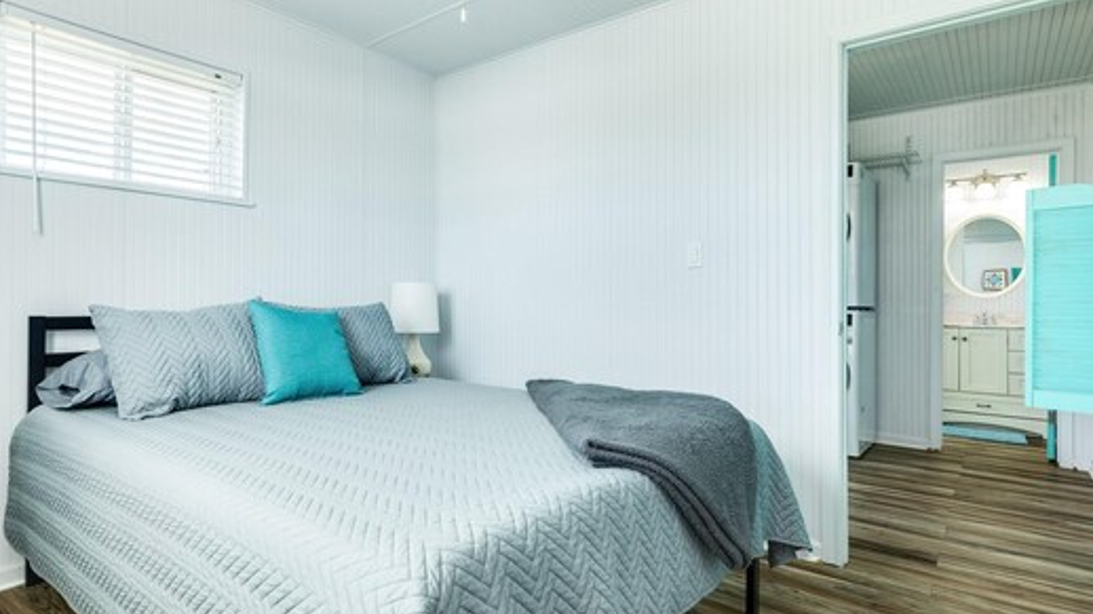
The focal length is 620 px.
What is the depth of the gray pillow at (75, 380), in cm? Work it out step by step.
Opposite edges: (35, 389), (110, 376)
Physical size ≈ 28.0 cm
Apparent size = √((110 − 35)² + (389 − 376)²) = 76 px
Depth = focal length × physical size / apparent size = 620 × 28.0 / 76 = 228.4 cm
